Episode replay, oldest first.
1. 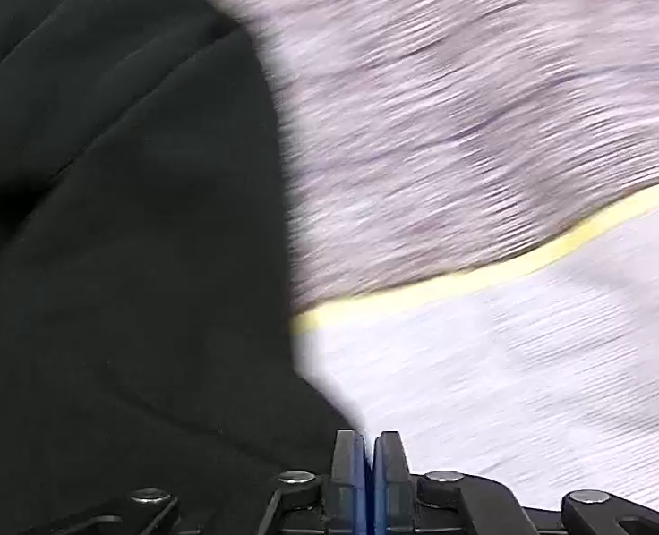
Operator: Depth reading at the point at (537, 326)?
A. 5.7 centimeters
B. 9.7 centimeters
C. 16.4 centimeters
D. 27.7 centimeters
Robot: D.
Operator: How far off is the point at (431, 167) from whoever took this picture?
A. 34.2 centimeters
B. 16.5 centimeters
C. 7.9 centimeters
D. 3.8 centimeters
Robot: A.
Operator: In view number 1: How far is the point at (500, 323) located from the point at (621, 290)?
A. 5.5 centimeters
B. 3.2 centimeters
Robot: A.
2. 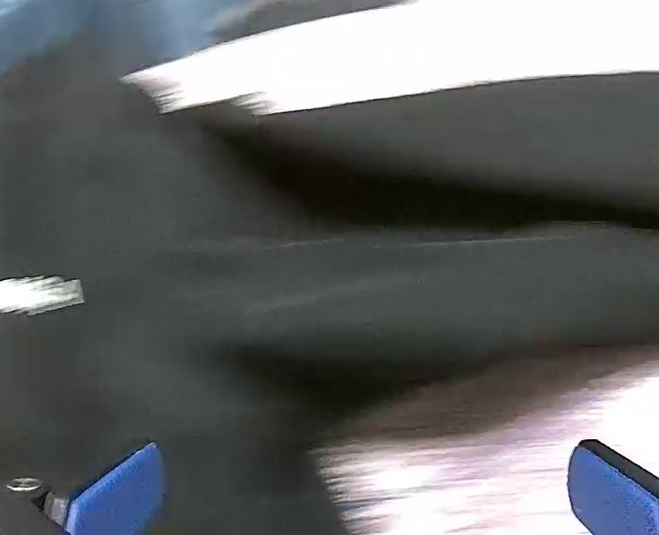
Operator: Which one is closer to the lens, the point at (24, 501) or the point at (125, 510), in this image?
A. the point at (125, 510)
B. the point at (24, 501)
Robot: B.
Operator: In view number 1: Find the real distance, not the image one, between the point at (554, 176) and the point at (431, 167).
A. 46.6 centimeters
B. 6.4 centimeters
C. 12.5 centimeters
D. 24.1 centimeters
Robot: B.
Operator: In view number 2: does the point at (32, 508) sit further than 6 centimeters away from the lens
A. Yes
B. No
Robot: A.
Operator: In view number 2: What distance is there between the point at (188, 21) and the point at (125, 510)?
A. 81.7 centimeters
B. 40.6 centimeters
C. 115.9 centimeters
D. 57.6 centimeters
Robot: A.
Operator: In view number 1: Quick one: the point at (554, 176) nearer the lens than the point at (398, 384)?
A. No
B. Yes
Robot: A.
